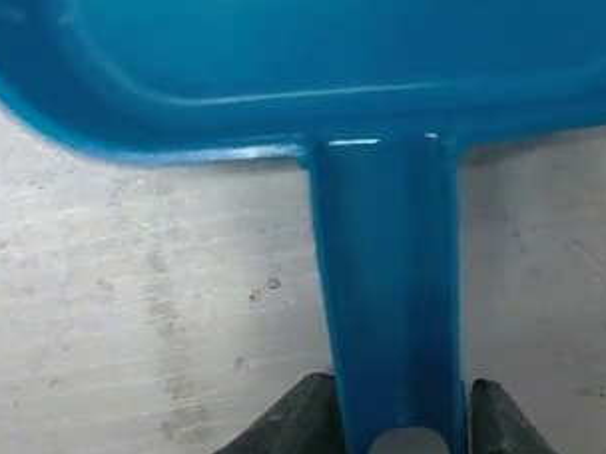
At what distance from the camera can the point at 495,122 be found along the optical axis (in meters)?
0.123

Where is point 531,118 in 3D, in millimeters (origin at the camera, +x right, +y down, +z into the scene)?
(34, -16, 124)

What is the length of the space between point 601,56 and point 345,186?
0.161 feet

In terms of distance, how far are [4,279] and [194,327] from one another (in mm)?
33

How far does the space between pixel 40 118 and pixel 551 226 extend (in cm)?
8.2

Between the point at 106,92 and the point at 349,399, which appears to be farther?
the point at 106,92

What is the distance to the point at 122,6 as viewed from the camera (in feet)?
0.473

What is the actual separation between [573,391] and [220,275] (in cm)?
6.5

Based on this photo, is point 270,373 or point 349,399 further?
point 270,373

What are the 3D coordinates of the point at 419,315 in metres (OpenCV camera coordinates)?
(0.017, 0.013, 0.120)

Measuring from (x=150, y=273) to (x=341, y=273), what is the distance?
45 mm

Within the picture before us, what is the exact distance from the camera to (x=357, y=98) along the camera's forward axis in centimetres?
13.9

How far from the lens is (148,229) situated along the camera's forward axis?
0.499 feet

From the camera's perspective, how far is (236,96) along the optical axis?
5.66 inches

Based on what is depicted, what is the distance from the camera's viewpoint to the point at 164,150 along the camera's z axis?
13.4 centimetres

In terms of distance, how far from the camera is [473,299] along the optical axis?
0.483ft

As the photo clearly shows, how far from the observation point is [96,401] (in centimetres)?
15.8

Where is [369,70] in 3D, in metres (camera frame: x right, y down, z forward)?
(0.011, -0.025, 0.139)

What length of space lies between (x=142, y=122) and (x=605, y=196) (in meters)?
0.076

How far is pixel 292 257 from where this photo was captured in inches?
5.90
